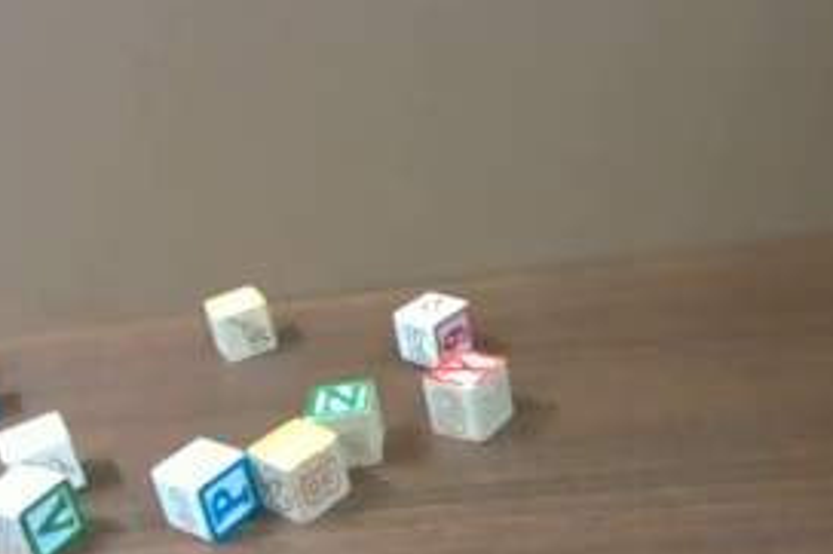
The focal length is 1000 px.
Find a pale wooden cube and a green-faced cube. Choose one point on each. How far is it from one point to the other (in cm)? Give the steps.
Pale wooden cube: at (298, 454), depth: about 42.6 cm
Green-faced cube: at (26, 509), depth: about 41.9 cm
Gap across the image: about 11.7 cm
Depth gap = 42.6 - 41.9 = 0.7 cm
Total distance = sqrt(gap across the image^2 + depth gap^2) = sqrt(11.7^2 + 0.7^2) = 11.7 cm
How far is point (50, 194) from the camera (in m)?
0.627
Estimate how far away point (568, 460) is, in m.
0.445
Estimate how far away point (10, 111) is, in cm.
60.3
